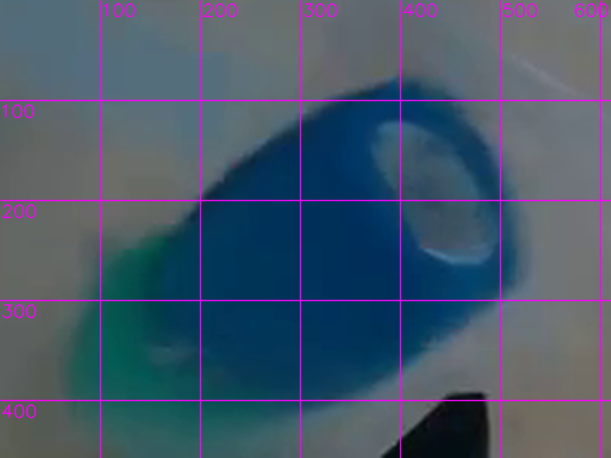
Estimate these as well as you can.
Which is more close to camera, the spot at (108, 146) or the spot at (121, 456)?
the spot at (121, 456)
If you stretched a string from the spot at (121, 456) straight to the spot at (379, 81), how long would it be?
14.5 centimeters
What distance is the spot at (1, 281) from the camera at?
29.6 centimeters
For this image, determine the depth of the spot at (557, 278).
29.8 centimeters
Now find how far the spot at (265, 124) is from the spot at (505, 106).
7.9 centimeters
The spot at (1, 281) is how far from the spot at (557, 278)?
16.0 centimeters
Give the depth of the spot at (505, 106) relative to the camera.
33.1 centimeters
